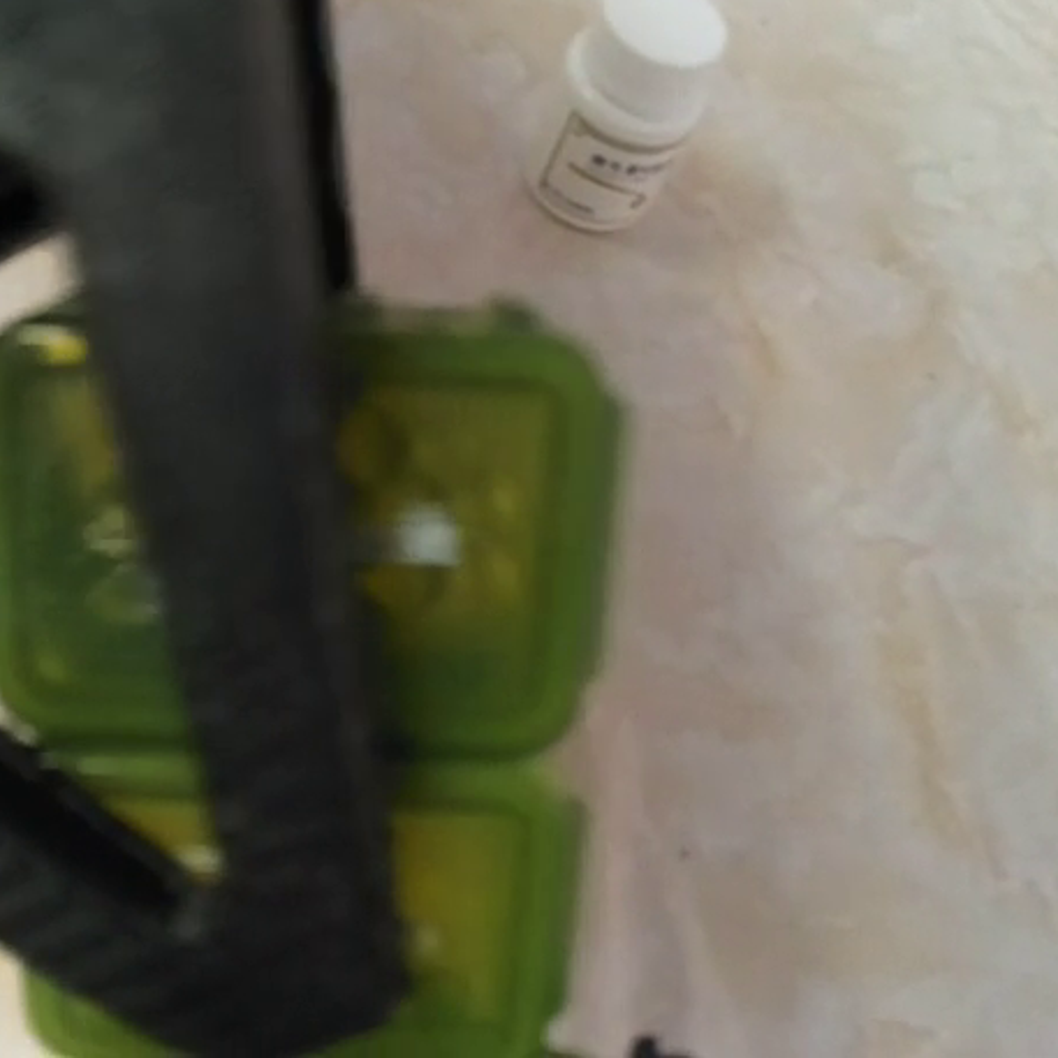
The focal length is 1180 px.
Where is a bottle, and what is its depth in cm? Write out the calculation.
Pixel: (630, 98)
Opposite edges: (564, 80), (693, 126)
Apparent span = √((693 - 564)² + (126 - 80)²) = 137 px
Actual span ≈ 3.0 cm
Distance from the camera = focal length × actual span / apparent span = 1180 × 3.0 / 137 = 25.8 cm
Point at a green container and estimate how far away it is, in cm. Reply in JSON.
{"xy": [482, 836], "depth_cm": 7.9}
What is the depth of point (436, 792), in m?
0.078
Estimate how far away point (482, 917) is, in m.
0.080
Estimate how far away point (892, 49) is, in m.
0.336
